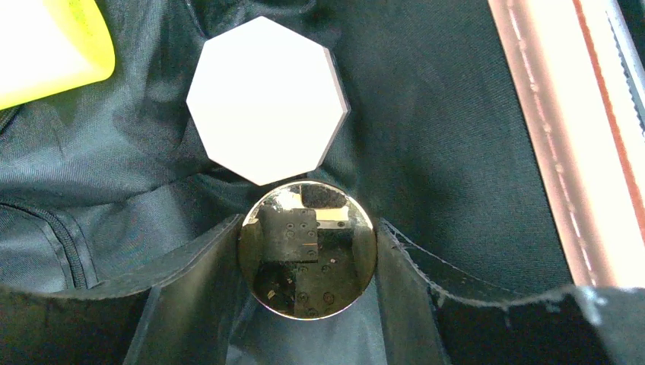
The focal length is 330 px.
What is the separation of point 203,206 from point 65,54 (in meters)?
0.077

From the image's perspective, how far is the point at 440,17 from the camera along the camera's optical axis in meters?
0.096

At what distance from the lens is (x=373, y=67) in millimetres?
133

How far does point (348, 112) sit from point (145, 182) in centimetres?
9.6

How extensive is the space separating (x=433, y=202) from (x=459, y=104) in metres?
0.041

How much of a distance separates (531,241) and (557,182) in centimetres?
2.2

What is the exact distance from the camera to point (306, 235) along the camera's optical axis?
5.25 inches

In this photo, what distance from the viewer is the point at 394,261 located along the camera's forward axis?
0.349 feet

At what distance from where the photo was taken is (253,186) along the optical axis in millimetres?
156

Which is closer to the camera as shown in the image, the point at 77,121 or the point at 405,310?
the point at 405,310

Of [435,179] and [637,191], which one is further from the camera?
[435,179]

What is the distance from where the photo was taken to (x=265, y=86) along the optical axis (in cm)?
13.8

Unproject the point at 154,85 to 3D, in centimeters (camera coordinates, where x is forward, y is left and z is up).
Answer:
(13.7, 7.0, 4.2)

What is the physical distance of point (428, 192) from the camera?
0.128 m

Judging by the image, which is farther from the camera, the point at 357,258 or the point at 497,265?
the point at 357,258

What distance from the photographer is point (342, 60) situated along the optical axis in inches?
5.73

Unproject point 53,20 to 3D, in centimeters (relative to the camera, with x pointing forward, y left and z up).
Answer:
(9.8, 8.0, 5.0)
